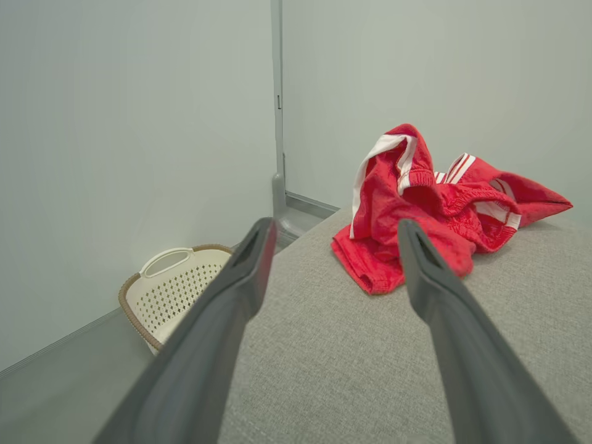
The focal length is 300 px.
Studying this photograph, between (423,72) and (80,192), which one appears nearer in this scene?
(80,192)

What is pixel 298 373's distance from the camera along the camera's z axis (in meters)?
0.239

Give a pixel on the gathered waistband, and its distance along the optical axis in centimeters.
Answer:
(464,195), 33.2 centimeters

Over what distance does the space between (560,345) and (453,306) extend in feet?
0.830

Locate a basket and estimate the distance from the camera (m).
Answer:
[180, 290], 0.739 m

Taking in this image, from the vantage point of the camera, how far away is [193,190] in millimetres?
708

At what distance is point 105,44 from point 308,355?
0.567 metres

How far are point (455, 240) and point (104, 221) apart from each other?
0.596 metres

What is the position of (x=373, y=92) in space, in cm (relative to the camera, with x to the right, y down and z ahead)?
(22.4, -37.6, 83.9)

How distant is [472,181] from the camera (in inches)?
14.88

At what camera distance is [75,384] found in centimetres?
58.7

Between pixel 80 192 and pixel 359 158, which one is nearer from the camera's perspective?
pixel 80 192

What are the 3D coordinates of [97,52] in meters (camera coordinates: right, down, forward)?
(-0.318, -0.273, 0.492)

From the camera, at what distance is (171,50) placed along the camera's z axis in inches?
22.50

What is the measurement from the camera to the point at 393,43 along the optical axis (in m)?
0.753

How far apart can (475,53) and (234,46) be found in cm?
55.8

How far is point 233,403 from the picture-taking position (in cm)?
23.2

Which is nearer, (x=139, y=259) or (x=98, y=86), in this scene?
(x=98, y=86)

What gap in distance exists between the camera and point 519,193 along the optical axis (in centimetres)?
37.9
